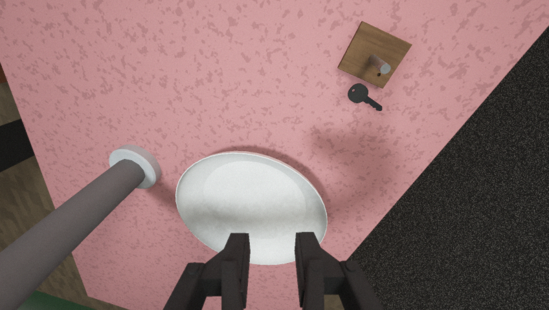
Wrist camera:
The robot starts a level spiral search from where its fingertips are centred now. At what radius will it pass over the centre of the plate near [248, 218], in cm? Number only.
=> 22
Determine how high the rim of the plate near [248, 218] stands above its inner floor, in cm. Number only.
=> 3
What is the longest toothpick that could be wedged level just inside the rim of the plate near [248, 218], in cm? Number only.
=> 27
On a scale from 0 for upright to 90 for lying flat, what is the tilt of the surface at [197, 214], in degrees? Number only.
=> 54
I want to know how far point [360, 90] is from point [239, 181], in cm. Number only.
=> 25
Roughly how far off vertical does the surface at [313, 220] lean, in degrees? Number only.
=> 57
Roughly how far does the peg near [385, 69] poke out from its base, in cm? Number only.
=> 6
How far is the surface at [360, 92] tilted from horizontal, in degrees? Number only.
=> 0
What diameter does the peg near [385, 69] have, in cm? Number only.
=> 1
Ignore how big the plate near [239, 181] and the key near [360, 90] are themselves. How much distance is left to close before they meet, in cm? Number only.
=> 12
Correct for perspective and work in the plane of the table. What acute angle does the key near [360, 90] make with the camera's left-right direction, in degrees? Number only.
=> 31
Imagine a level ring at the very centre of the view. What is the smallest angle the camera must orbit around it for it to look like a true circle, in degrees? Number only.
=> 33
